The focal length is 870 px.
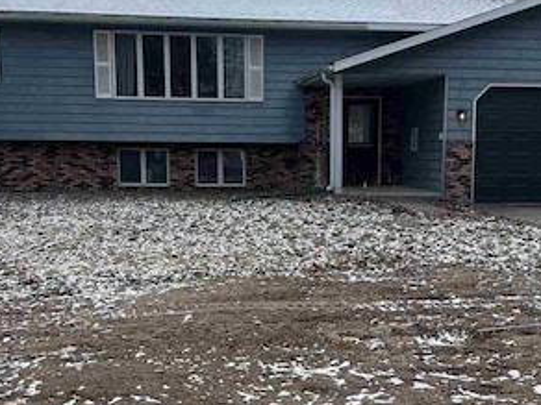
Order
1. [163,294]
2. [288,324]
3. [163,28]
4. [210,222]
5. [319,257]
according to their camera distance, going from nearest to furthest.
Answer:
[288,324]
[163,294]
[319,257]
[210,222]
[163,28]

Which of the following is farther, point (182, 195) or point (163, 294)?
point (182, 195)

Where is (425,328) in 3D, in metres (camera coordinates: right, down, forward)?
(0.98, 0.80, 5.47)

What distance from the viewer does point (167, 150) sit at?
18538mm

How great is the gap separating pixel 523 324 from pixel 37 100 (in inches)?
549

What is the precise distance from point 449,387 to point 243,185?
1462 cm

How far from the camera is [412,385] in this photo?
429 cm

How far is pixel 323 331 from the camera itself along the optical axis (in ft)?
17.7

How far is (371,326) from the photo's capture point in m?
5.55

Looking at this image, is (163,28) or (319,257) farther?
(163,28)

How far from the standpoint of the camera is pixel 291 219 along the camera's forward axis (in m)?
11.7

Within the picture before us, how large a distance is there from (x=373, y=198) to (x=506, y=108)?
115 inches

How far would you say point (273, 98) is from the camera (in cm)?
1814

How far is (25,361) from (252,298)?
2094 millimetres

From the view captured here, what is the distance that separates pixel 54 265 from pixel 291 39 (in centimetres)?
1120

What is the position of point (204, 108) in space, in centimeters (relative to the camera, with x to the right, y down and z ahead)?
(-131, -189, 1797)

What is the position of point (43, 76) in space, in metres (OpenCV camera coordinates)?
(-4.44, -2.45, 17.69)

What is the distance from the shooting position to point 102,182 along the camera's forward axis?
1830 centimetres

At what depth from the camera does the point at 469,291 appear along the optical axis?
668 centimetres

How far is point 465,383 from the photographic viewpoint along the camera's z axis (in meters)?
4.32

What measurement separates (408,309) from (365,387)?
185cm

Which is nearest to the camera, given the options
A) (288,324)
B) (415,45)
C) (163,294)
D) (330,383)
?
(330,383)

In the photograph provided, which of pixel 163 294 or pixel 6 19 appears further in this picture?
pixel 6 19
